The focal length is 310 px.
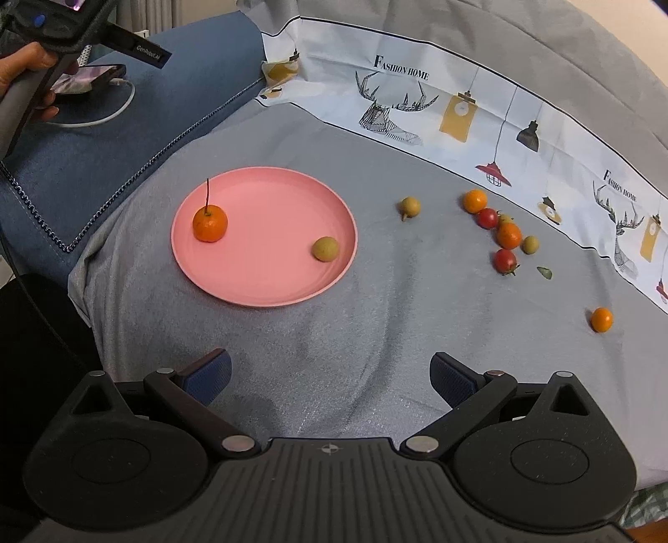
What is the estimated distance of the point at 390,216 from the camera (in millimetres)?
402

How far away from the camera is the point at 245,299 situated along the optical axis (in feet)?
0.953

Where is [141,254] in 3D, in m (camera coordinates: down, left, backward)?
(-0.028, 0.205, -0.293)

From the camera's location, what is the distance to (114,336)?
24.3 cm

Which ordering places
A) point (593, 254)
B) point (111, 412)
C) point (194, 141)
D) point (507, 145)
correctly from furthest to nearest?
point (507, 145) > point (593, 254) > point (194, 141) > point (111, 412)

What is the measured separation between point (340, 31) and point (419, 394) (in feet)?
2.187

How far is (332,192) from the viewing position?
1.205ft

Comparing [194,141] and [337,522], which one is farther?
[194,141]

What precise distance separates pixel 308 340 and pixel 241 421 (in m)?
0.097

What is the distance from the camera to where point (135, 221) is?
29.9 cm

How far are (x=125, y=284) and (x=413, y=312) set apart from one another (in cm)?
30.4

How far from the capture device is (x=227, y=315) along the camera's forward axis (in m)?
0.282

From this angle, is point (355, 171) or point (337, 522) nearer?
point (337, 522)

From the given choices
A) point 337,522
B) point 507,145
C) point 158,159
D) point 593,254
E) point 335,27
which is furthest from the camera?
point 507,145

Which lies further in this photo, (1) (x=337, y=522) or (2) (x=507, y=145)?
(2) (x=507, y=145)

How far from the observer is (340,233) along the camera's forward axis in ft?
1.143

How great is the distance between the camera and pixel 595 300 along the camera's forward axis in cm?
38.8

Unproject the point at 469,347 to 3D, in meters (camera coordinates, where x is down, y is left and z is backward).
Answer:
(0.072, -0.148, -0.308)

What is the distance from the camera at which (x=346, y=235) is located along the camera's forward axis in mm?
343

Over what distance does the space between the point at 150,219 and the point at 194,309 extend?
12.8 cm

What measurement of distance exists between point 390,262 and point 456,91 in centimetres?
44.8

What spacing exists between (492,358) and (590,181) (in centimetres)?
57.3

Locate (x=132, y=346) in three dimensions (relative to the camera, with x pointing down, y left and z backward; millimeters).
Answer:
(63, 187, -248)
